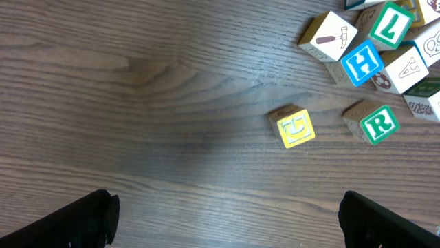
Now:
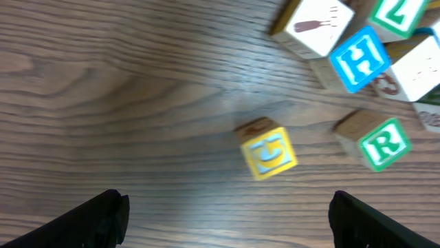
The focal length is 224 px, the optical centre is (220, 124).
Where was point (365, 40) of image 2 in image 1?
[366, 49]
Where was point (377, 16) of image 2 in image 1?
[374, 33]
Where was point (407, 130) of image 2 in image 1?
[397, 115]
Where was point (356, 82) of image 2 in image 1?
[359, 78]
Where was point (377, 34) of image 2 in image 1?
[375, 45]
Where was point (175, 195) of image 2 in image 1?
[222, 162]
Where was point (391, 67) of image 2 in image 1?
[385, 68]
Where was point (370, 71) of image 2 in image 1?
[369, 71]
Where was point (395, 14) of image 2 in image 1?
[387, 31]
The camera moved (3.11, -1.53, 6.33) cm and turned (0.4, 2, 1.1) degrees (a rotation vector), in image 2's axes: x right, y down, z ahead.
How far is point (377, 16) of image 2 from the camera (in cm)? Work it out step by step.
In image 1: (374, 33)
Lens distortion: small
Without the rotation = (374, 33) rotated by (-0.4, -2, -1.1) degrees = (361, 34)
Parallax in y = 34 − 16 = 18 px
Pixels from centre = 34 − 124 = -90 px
Depth = (focal length × move down − pixels from centre × move ahead) ÷ parallax = (224 × (-1.53) − (-90) × 6.33) ÷ 18 = (-342.72 − (-569.7)) ÷ 18 = 226.98 ÷ 18 = 12.6 cm
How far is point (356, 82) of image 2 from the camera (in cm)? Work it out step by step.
In image 1: (359, 78)
Lens distortion: small
Without the rotation = (359, 78) rotated by (-0.4, -2, -1.1) degrees = (347, 78)
Parallax in x = 347 − 356 = -9 px, too small to triangulate
Depth by eye ≈ 13.9 cm
